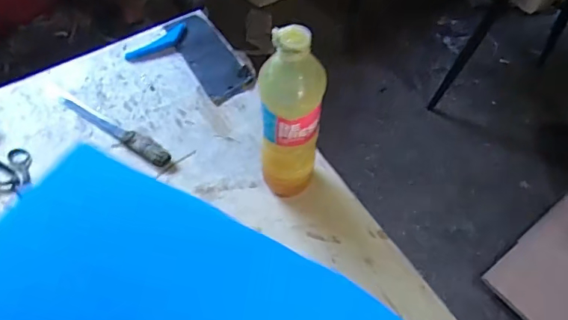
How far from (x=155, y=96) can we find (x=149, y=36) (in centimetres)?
14.6

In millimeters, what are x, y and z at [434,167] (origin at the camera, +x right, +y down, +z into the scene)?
(419, 20, 1301)

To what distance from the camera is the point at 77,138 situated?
743 mm

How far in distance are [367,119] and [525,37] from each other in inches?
24.80

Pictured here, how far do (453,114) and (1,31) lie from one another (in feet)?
4.748

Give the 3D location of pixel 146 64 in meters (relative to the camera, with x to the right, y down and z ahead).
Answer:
(-0.244, -0.169, 0.831)

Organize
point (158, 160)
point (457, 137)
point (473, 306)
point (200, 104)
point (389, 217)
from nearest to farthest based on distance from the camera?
1. point (158, 160)
2. point (200, 104)
3. point (473, 306)
4. point (389, 217)
5. point (457, 137)

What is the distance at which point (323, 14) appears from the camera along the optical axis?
1659 millimetres

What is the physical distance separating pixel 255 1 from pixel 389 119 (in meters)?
0.613

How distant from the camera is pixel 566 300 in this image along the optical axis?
3.674 ft

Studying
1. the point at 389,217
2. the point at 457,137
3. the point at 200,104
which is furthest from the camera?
the point at 457,137

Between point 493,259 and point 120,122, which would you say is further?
point 493,259

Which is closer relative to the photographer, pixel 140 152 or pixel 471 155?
pixel 140 152

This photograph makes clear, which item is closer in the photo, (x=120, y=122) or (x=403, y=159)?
(x=120, y=122)

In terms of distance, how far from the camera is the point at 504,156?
1317 millimetres

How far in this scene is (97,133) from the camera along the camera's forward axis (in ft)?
2.439

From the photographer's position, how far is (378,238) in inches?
25.61

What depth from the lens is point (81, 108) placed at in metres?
0.774

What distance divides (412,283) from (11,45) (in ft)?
4.849

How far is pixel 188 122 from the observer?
2.484 ft

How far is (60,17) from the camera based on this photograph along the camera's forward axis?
5.004 feet

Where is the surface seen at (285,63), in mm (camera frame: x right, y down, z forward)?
(2, -102, 492)

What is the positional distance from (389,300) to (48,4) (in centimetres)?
153.4
